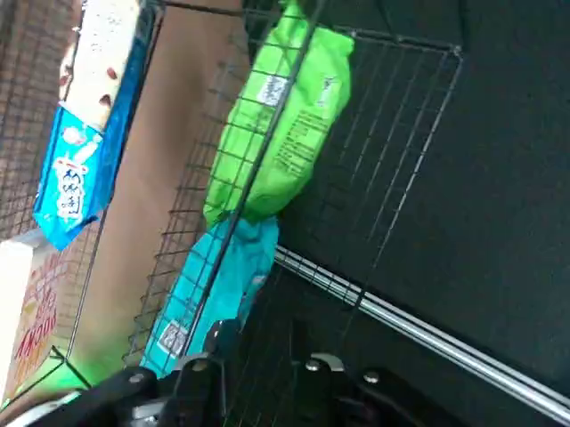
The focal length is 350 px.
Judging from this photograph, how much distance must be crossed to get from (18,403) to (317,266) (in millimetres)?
693

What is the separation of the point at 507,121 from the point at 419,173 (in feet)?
0.593

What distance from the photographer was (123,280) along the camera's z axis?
0.625 metres

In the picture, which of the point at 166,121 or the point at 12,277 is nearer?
the point at 12,277

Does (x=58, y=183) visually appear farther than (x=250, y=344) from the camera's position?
No

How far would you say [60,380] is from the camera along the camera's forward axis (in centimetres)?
59.3

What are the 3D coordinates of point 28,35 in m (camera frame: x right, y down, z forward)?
(-0.286, -0.199, 0.380)

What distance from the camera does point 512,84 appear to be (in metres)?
0.591

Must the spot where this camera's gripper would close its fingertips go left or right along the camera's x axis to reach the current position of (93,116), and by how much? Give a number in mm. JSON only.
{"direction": "left", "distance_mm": 143}

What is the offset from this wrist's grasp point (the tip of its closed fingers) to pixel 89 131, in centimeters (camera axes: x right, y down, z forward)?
(-14.8, -12.1, 11.6)

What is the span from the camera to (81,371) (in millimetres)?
622

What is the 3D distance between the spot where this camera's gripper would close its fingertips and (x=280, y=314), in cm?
82.2

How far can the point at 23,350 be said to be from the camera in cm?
30.5

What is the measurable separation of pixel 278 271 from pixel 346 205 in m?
0.315

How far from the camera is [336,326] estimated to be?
2.979 feet

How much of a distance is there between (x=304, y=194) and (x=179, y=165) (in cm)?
34.3

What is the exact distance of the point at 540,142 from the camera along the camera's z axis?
59.0 centimetres

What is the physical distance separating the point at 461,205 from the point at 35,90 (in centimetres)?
72.8

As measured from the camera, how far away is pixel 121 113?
29.3 cm

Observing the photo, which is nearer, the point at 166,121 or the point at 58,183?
the point at 58,183

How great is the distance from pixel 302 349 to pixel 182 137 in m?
0.561

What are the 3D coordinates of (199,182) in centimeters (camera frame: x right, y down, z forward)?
(-17.6, -6.5, 69.8)

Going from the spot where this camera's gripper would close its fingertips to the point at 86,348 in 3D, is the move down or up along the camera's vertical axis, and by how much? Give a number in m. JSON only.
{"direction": "down", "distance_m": 0.185}

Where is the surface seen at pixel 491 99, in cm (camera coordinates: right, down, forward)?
(36.5, -20.7, 61.0)

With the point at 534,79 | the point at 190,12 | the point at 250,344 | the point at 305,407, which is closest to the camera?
the point at 305,407

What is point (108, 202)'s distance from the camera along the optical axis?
327 mm

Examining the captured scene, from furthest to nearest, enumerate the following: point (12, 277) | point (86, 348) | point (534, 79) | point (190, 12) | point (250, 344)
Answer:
point (250, 344) → point (86, 348) → point (534, 79) → point (190, 12) → point (12, 277)
